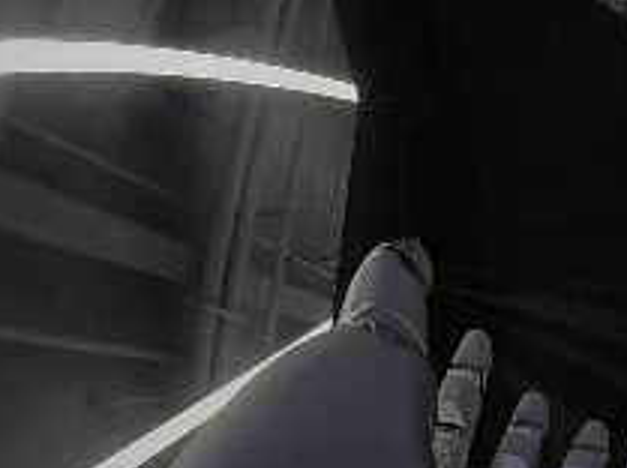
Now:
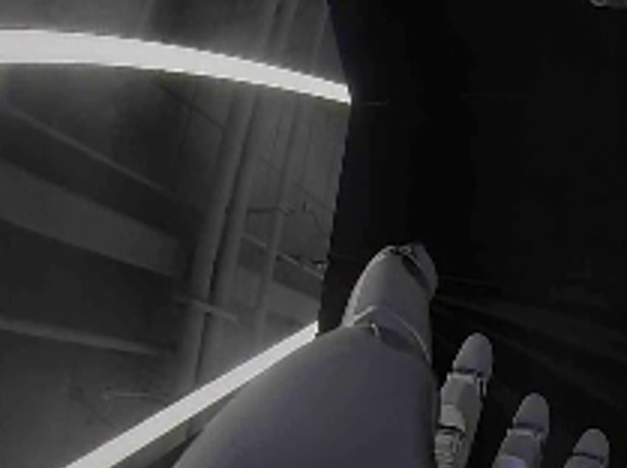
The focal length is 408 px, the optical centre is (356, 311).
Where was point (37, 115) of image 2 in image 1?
[43, 125]
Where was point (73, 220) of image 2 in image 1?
[82, 229]
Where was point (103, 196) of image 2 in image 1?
[112, 204]
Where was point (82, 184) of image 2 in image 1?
[90, 193]
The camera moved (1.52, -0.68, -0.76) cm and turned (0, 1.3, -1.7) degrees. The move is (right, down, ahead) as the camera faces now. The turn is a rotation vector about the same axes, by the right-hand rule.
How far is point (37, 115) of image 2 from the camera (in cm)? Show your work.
Match in image 1: (43, 125)
Lens distortion: too large to triangulate
Depth ≈ 157.6 cm
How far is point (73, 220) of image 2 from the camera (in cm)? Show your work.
Match in image 1: (82, 229)
Lens distortion: too large to triangulate
Depth ≈ 179.7 cm
